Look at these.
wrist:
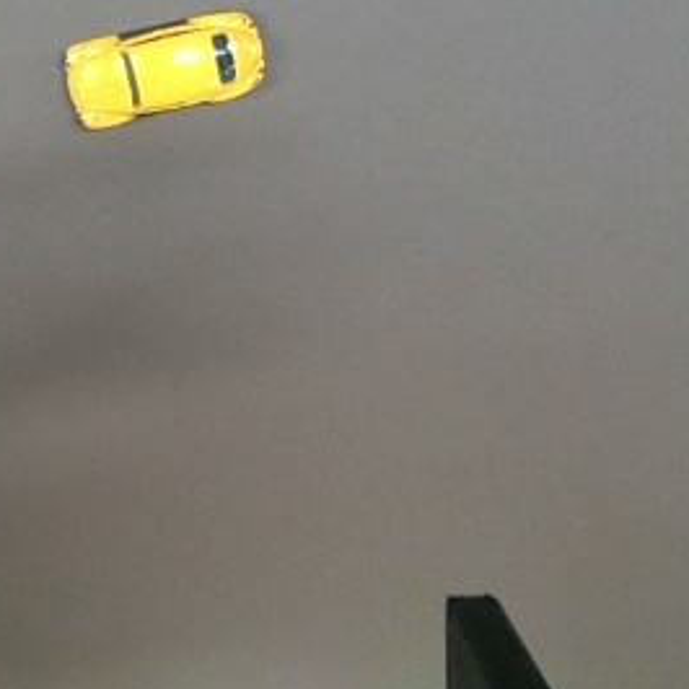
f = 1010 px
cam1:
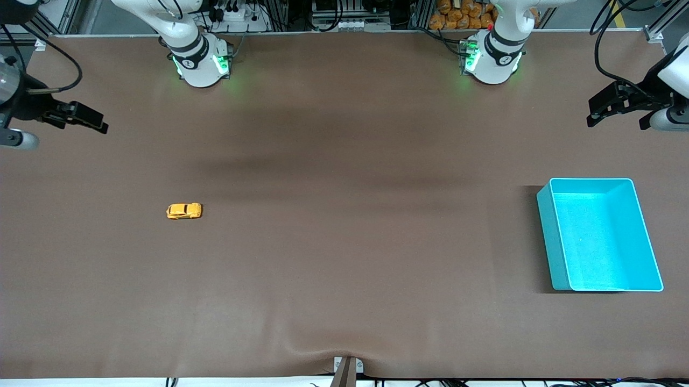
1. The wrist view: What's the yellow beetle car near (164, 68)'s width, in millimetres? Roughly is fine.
42 millimetres
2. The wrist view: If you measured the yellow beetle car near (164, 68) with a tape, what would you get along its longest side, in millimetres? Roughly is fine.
103 millimetres
